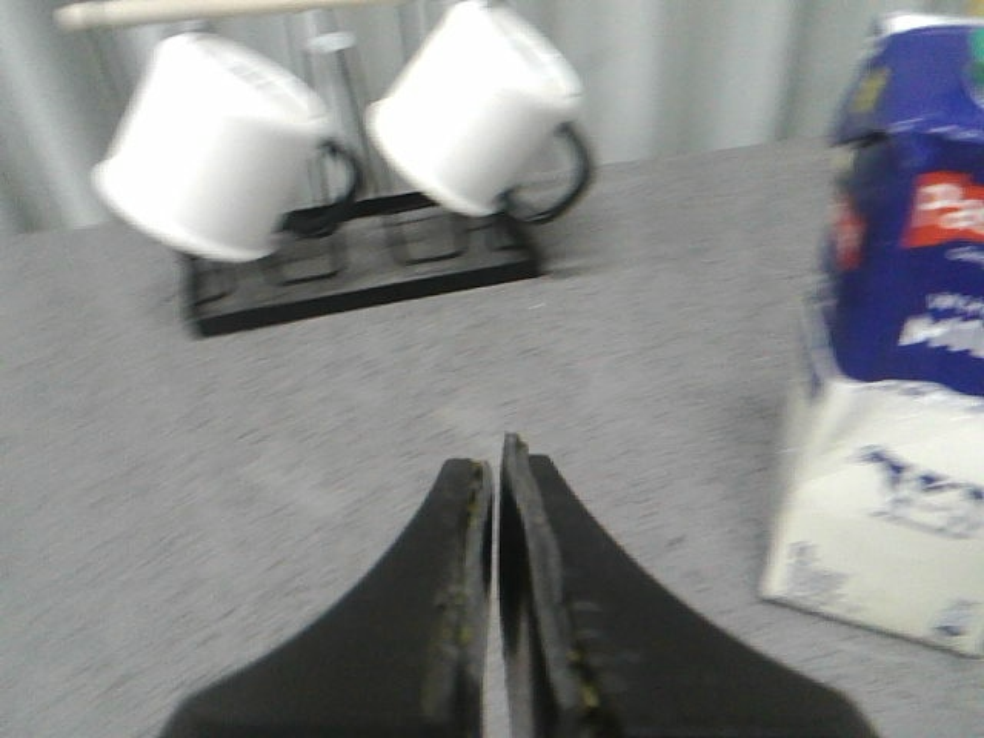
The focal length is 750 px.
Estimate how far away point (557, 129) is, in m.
0.426
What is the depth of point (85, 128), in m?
0.552
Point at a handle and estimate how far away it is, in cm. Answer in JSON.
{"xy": [517, 208], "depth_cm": 45.7}
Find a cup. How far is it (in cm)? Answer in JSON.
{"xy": [486, 88], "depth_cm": 39.7}
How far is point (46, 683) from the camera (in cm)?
27.9
